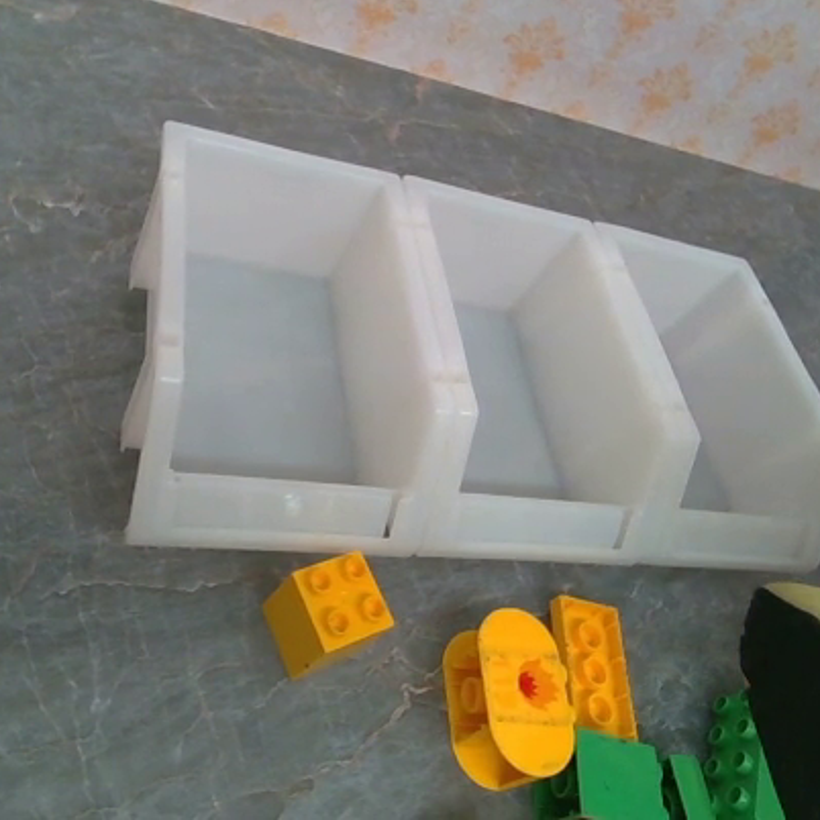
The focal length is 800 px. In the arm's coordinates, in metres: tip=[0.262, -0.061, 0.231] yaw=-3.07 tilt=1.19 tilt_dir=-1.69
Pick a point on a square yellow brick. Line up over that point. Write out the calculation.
Square yellow brick: at (329, 610)
Spot straight below the gripper: below the image
Error right in the image ≈ 0.076 m
Error up in the image ≈ 0.079 m
Image right, in the arm's axes = (cos(yaw), sin(yaw)) = (cos(-3.07), sin(-3.07)) = (-0.997, -0.072)
Image up, in the arm's axes = (-sin(yaw), cos(yaw)) = (0.072, -0.997)
Move = error right × image right + error up × image up = 0.076 × (-0.997, -0.072) + 0.079 × (0.072, -0.997) = (-0.070, -0.084) m
Target = tip + move = (0.262, -0.061) + (-0.070, -0.084) = (0.192, -0.145) m
Length of the move = √((-0.070)² + (-0.084)²) = 0.109 m
Lined up to begin with (within 0.02 m)? 0.109 ≥ 0.02, so no
